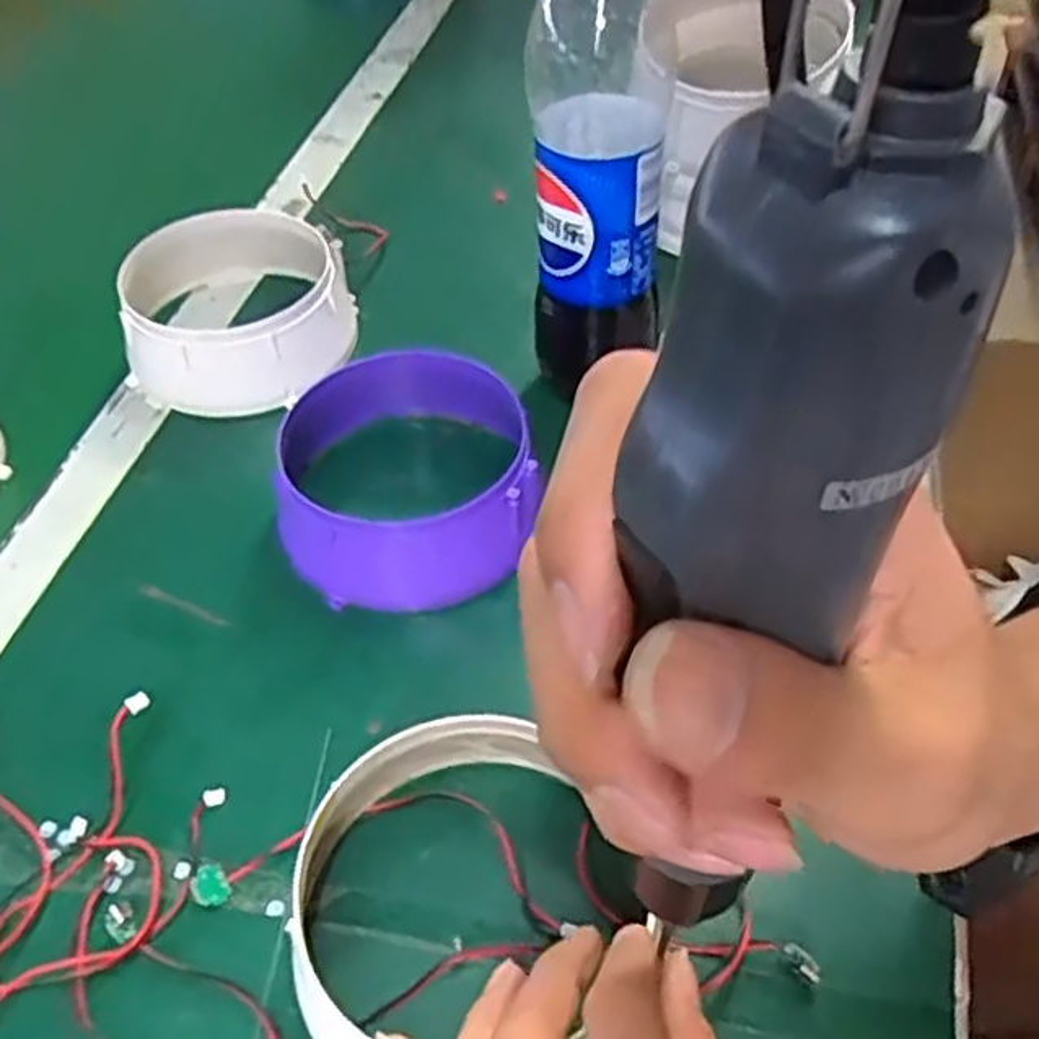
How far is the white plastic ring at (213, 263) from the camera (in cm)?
55.9
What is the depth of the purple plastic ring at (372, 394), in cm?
46.7
